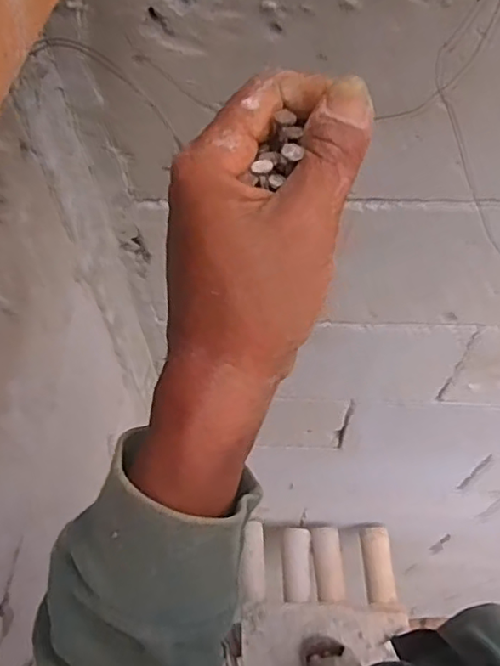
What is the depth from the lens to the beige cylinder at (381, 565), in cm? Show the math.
Opposite edges: (372, 525), (383, 604)
True size across the view ≈ 18.8 cm
Apparent size = √((383 - 372)² + (604 - 525)²) = 80 px
Focal length ≈ 600 px
Distance = focal length × true size / apparent size = 600 × 18.8 / 80 = 141.0 cm
